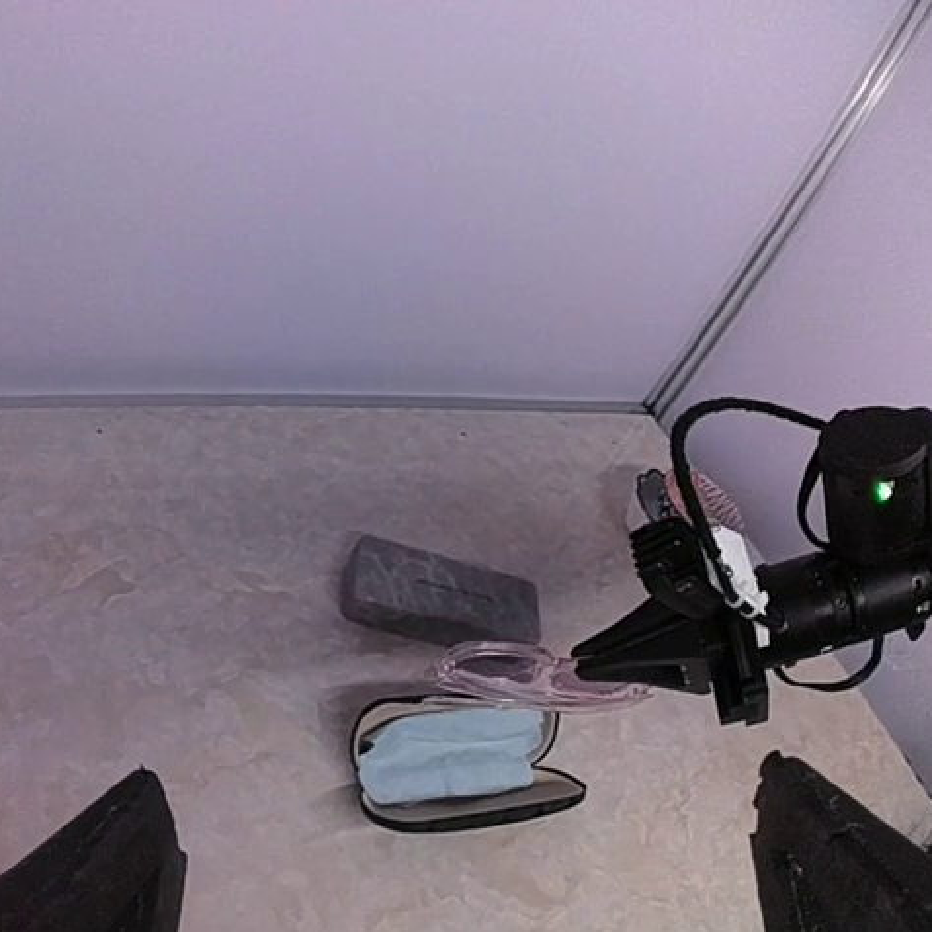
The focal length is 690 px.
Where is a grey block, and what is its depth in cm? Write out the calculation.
Location: (405, 591)
Edge pixels: (345, 575), (538, 625)
Apparent span = √((538 − 345)² + (625 − 575)²) = 199 px
Actual span ≈ 16.2 cm
Distance = focal length × actual span / apparent span = 690 × 16.2 / 199 = 56.2 cm
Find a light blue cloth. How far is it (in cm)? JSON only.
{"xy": [462, 753], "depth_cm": 46.2}
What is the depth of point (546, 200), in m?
0.68
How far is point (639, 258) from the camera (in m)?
0.81
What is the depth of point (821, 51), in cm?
65.8
